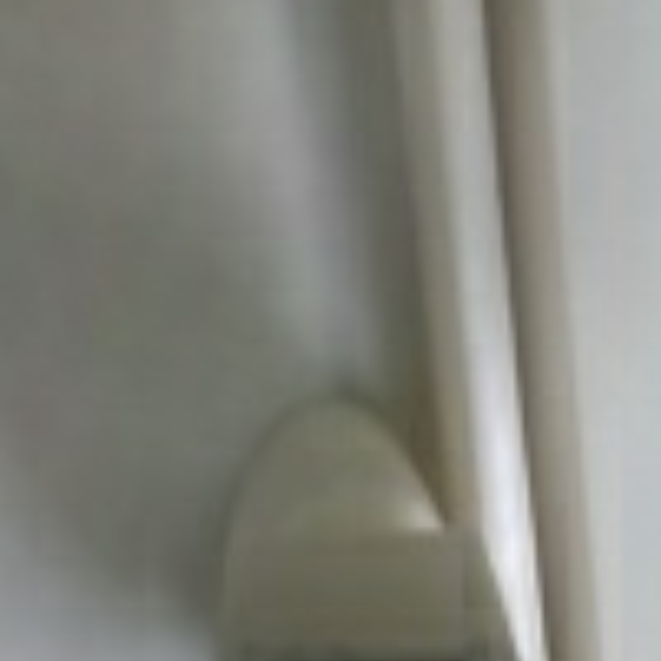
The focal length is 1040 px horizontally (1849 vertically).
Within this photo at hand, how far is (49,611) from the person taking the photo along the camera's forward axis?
0.156 meters

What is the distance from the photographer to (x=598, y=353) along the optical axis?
0.440 ft

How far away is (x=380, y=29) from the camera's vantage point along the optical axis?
0.152 meters

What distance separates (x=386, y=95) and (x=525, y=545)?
0.042m

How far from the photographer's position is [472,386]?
15.3 cm

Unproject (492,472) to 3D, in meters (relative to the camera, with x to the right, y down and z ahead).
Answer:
(0.023, 0.012, 0.151)

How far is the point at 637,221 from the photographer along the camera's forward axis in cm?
13.3

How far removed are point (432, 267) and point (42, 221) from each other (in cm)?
5.7

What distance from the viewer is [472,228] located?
152 mm

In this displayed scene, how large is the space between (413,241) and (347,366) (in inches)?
0.57

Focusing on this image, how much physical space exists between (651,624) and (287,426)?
54 mm

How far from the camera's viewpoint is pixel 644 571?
0.452ft

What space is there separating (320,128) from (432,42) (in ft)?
0.058

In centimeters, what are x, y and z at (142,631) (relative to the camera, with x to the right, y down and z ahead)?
(-2.9, 2.6, 15.8)

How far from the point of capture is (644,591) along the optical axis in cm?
13.8

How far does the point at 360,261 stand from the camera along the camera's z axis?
0.155m

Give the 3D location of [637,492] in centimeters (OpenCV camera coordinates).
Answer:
(4.0, 1.2, 13.7)

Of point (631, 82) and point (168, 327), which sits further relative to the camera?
point (168, 327)
